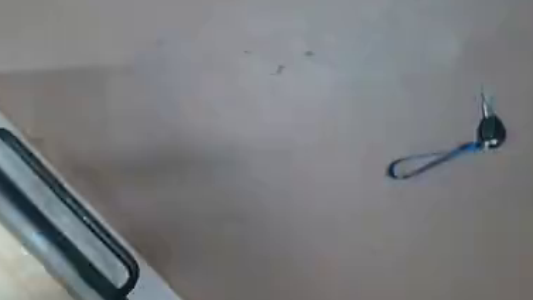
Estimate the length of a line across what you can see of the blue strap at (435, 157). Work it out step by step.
Actual size ≈ 10.2 cm
Edges: (387, 174), (479, 143)
Apparent size = sqrt((479 - 387)^2 + (174 - 143)^2) = 97 px
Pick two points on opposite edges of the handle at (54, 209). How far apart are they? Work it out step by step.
Actual size ≈ 3.6 cm
Edges: (36, 227), (71, 194)
Apparent size = sqrt((71 - 36)^2 + (227 - 194)^2) = 48 px
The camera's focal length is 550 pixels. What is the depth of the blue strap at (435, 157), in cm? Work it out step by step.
Distance = focal length * actual size / apparent size = 550 * 10.2 / 97 = 57.8 cm
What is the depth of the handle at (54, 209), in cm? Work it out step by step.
Distance = focal length * actual size / apparent size = 550 * 3.6 / 48 = 41.2 cm
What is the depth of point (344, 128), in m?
0.568
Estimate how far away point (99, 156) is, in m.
0.571
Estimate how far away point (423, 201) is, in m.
0.581
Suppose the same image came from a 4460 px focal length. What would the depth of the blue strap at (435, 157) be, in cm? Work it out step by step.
Distance = focal length * actual size / apparent size = 4460 * 10.2 / 97 = 469.0 cm
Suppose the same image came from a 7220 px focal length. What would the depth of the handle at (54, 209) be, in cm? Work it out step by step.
Distance = focal length * actual size / apparent size = 7220 * 3.6 / 48 = 541.5 cm
